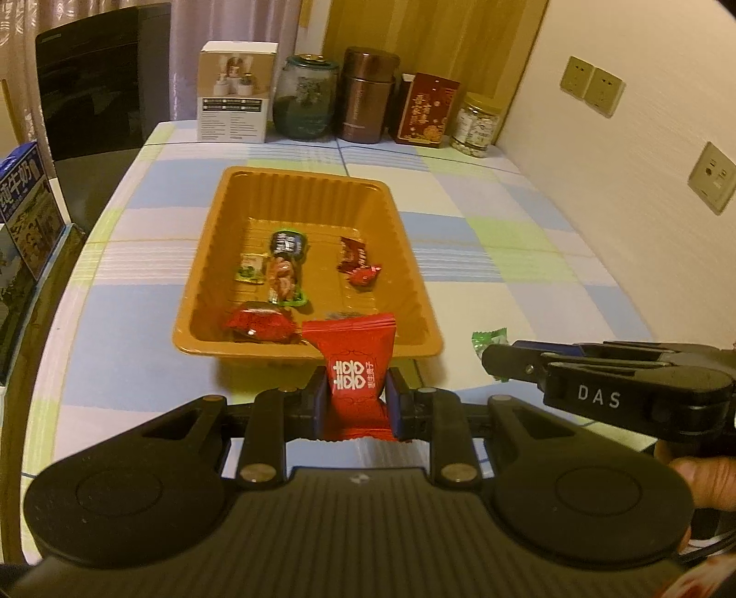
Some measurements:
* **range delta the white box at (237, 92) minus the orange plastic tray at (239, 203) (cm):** 10
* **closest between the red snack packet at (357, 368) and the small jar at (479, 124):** red snack packet
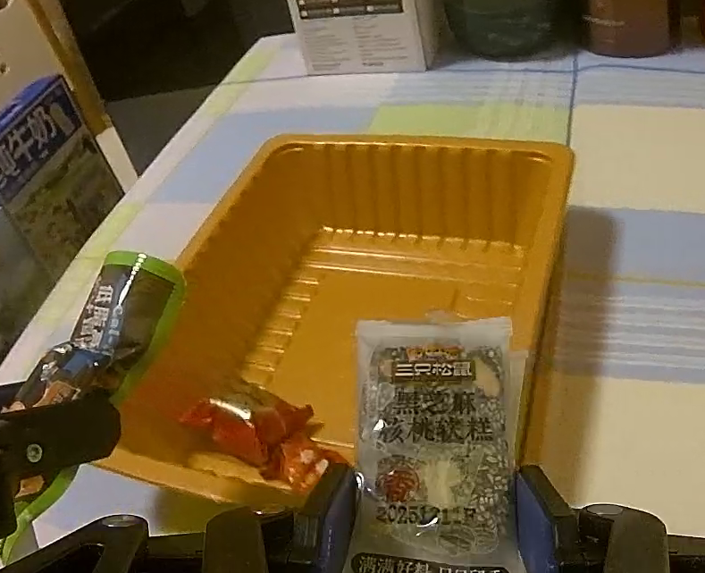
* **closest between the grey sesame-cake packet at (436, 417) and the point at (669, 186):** grey sesame-cake packet at (436, 417)
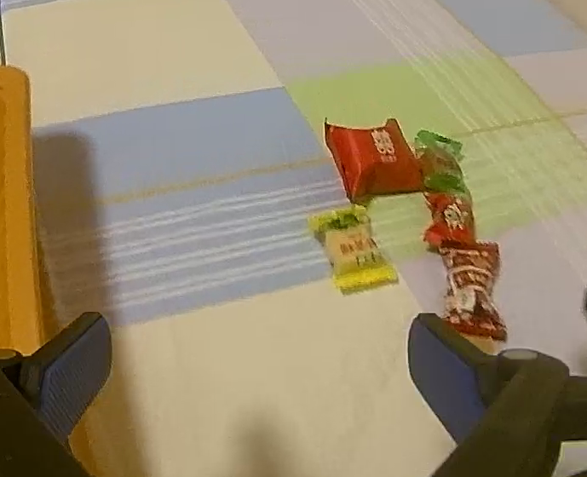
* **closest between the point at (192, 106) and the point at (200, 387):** point at (200, 387)
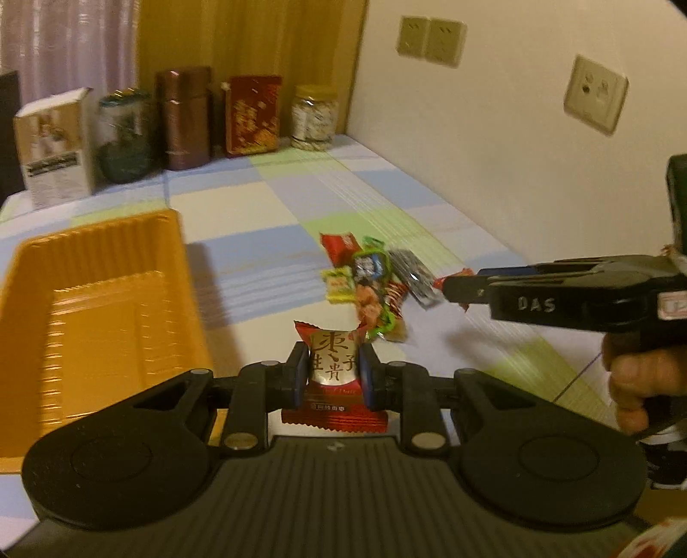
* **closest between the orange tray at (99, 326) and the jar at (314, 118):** orange tray
